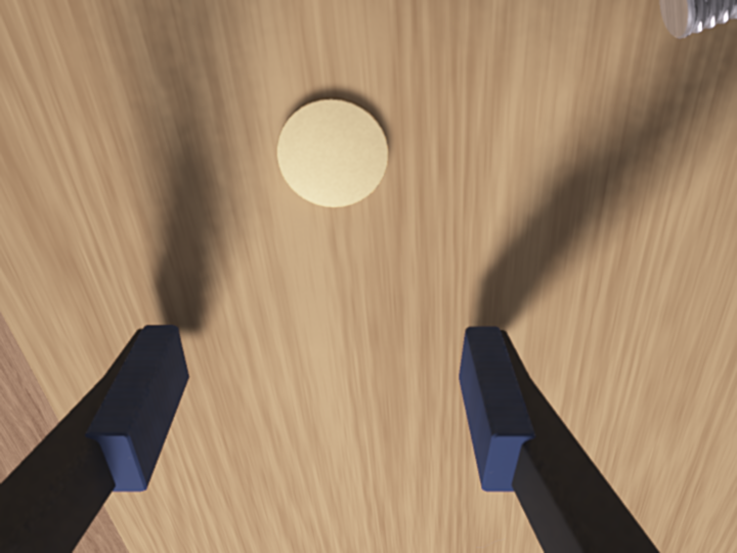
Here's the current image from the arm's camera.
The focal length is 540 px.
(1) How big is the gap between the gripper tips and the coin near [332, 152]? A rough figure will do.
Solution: 0.05 metres
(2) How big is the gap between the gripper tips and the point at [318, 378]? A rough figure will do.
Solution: 0.02 metres
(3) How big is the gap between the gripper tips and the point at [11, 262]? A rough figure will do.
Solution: 0.08 metres
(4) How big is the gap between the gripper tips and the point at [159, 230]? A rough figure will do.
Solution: 0.05 metres
